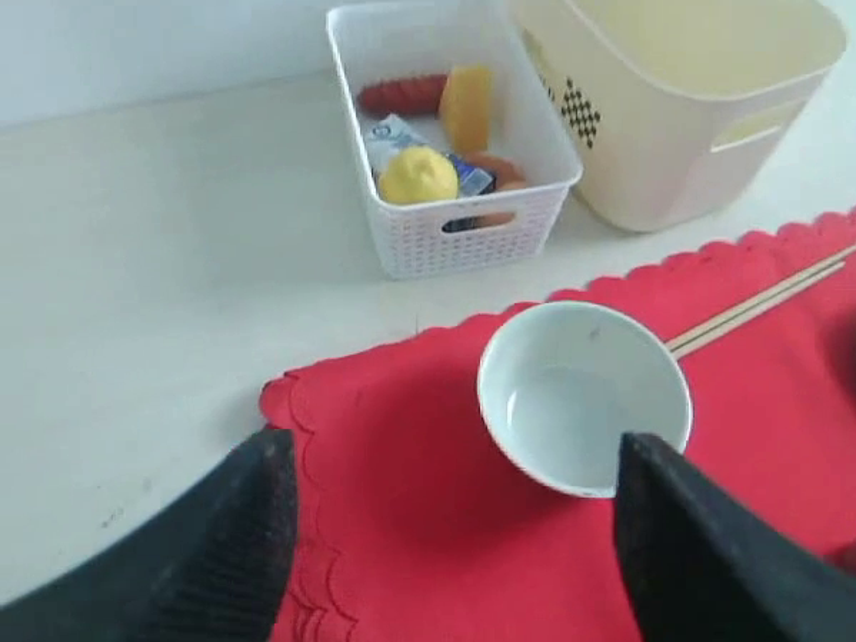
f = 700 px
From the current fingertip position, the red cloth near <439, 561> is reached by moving 11 mm left, 215 mm down and 226 mm forward.
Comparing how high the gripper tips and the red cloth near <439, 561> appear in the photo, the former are higher.
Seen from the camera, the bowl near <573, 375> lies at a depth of 468 mm.
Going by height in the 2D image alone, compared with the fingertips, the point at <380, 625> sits lower.
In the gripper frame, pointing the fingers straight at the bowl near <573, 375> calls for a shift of 77 mm right and 143 mm down.
